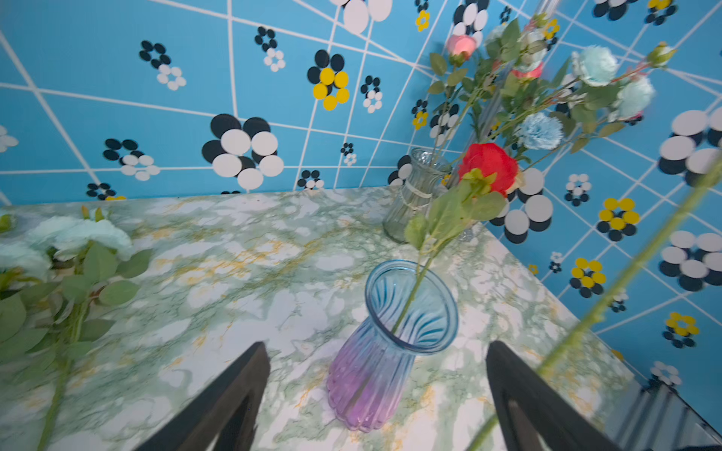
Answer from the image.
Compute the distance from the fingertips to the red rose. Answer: I'd put it at 30.0 centimetres.
